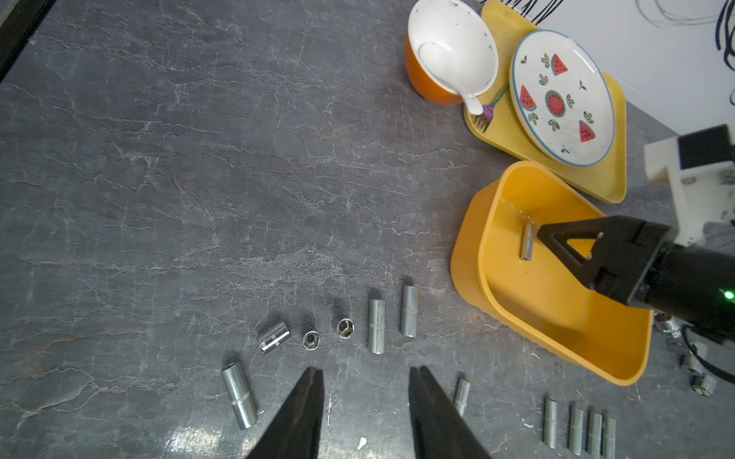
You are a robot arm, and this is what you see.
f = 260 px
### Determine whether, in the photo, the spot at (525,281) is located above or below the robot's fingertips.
above

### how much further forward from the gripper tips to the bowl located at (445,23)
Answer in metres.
0.320

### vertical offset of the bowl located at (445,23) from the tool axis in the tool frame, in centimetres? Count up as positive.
15.9

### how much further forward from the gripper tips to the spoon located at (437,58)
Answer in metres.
0.325

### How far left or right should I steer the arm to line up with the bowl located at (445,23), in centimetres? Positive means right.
9.7

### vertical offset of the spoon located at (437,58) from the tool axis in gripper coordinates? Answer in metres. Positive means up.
0.126

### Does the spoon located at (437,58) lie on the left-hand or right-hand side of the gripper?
right

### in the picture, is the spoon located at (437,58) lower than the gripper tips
no

